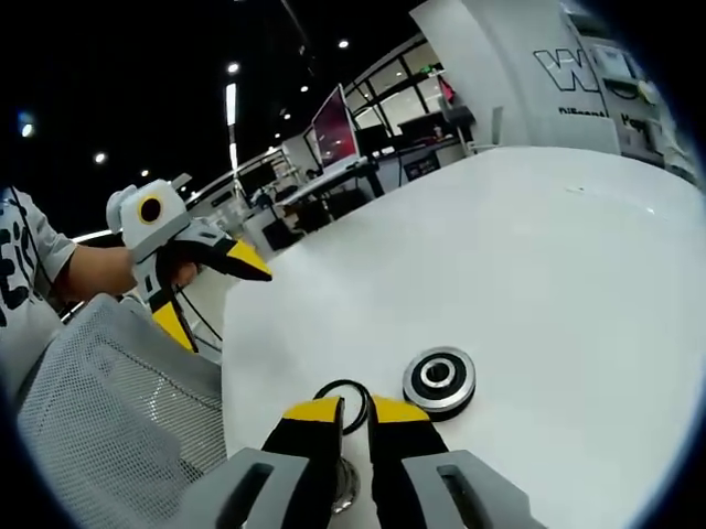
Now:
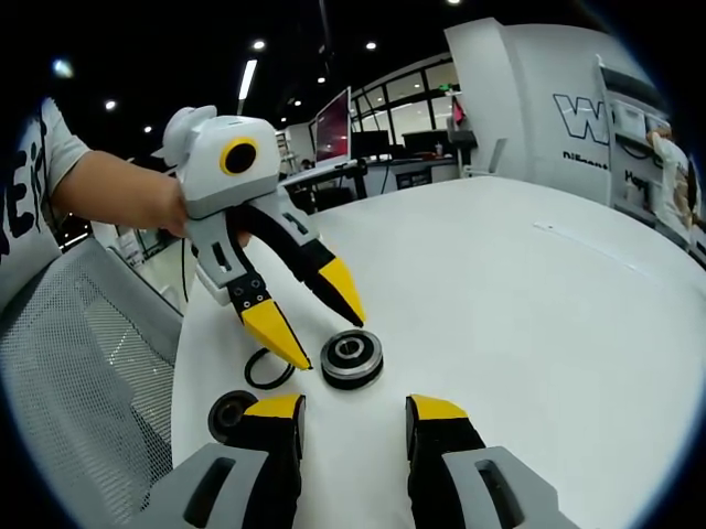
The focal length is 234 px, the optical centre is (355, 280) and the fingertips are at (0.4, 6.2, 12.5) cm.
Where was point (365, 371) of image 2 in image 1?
[460, 399]
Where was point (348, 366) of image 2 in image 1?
[438, 397]
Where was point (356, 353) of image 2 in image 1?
[447, 379]
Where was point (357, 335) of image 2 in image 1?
[444, 355]
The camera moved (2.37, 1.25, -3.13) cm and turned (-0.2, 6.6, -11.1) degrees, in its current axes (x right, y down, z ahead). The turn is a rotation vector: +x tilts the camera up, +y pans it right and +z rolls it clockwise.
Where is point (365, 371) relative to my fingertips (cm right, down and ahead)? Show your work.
Match in image 1: (460, 399)
Lens distortion: too large to triangulate
Depth by eye ≈ 13.6 cm
Right of the camera ≈ 0.6 cm
Down from the camera ≈ 5.6 cm
From the fingertips = (right, down, depth) − fingertips = (0.6, 5.6, 13.6) − (0.4, 6.2, 12.5) = (0.2, -0.6, 1.1) cm
If I closed now, would that point be between the fingertips? maybe
